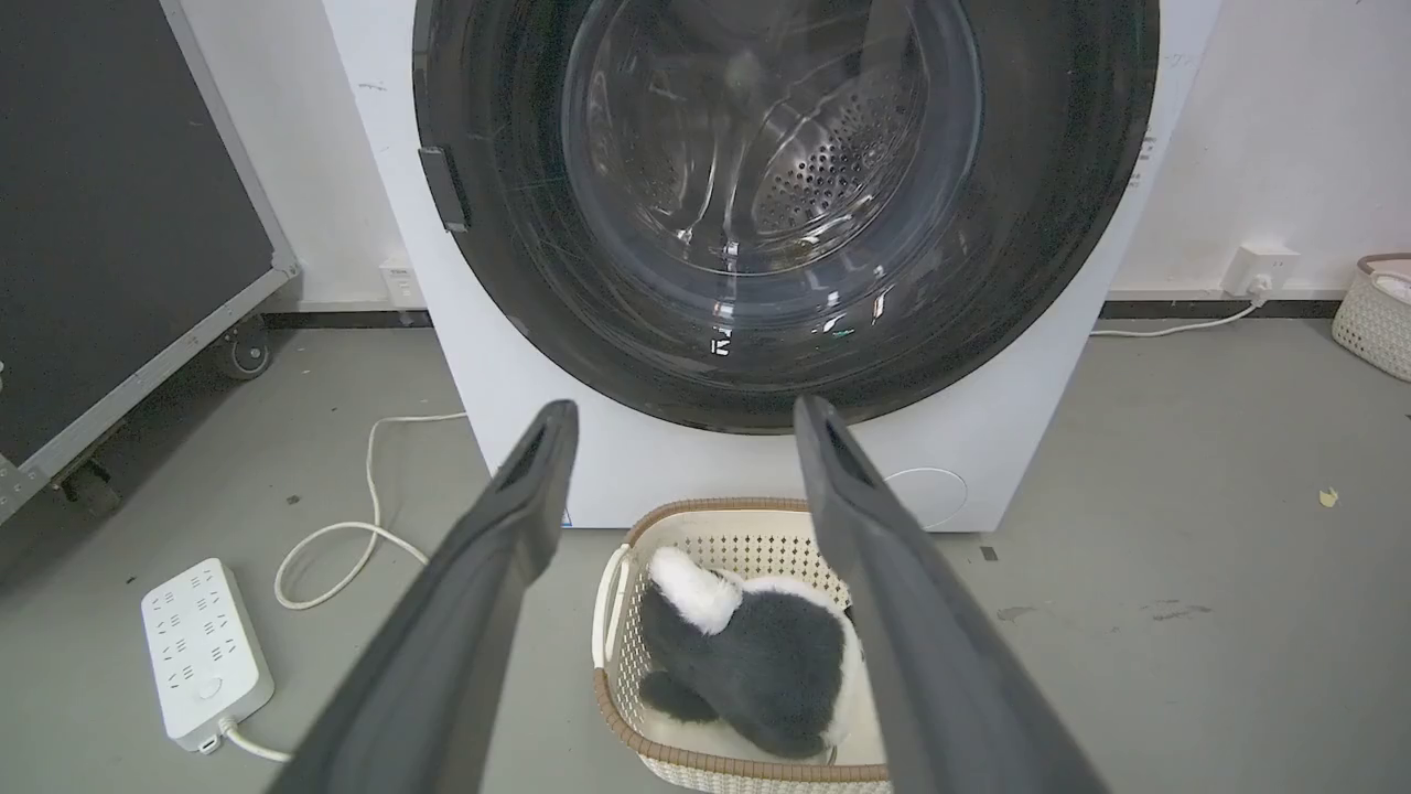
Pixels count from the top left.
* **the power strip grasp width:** 11.0 cm.
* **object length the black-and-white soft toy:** 20.7 cm.
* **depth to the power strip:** 57.3 cm.
